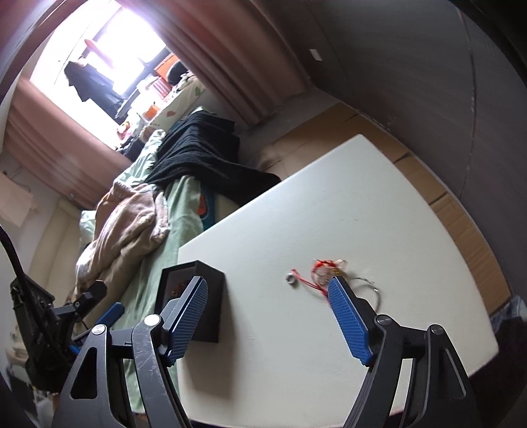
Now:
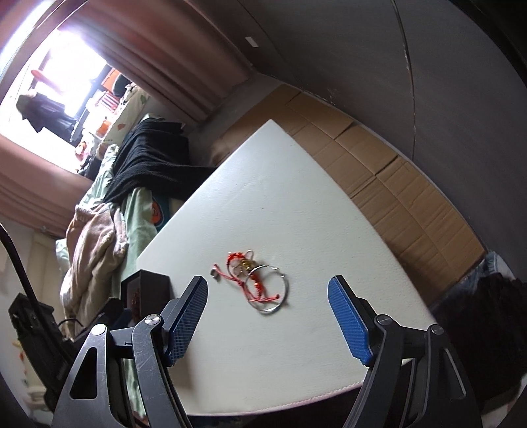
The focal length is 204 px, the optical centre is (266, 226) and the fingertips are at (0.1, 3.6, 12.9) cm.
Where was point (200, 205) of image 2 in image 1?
[275, 205]
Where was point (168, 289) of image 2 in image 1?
[222, 287]
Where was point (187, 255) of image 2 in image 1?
[255, 255]
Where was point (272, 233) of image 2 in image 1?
[367, 246]
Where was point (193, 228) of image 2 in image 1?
[266, 228]
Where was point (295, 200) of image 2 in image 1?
[391, 218]
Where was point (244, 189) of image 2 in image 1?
[333, 197]
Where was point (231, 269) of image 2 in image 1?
[315, 277]
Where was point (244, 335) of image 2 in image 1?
[318, 348]
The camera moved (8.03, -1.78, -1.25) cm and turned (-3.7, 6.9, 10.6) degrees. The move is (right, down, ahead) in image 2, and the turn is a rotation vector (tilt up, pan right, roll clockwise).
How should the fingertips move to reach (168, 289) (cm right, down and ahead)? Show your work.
In image 1: (222, 287)
Lens distortion: too large to triangulate
Depth ≈ 31.1 cm
Right of the camera ≈ -16.9 cm
Down from the camera ≈ 10.9 cm
From the fingertips = (right, down, depth) - fingertips = (-16.9, 10.9, 31.1) - (0.1, 3.6, 12.9) = (-17.0, 7.3, 18.2) cm
Between the fingers? no
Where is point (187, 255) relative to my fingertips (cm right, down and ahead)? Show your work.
In image 1: (255, 255)
Lens distortion: too large to triangulate
Depth ≈ 30.9 cm
Right of the camera ≈ -12.7 cm
Down from the camera ≈ 4.7 cm
From the fingertips = (right, down, depth) - fingertips = (-12.7, 4.7, 30.9) - (0.1, 3.6, 12.9) = (-12.8, 1.1, 18.0) cm
Between the fingers? no
